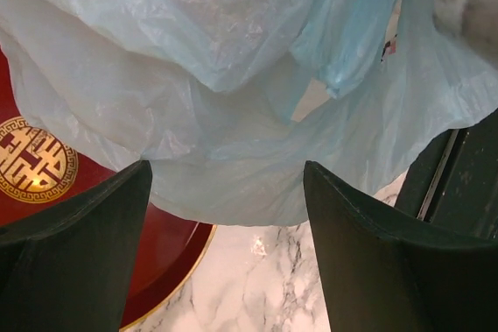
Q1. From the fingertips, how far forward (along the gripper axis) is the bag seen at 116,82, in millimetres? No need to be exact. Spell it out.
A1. Eighteen millimetres

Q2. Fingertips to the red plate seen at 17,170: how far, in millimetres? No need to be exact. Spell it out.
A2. Two hundred eight millimetres

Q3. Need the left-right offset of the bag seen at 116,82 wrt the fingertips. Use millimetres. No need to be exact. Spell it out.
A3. Forty-two millimetres left

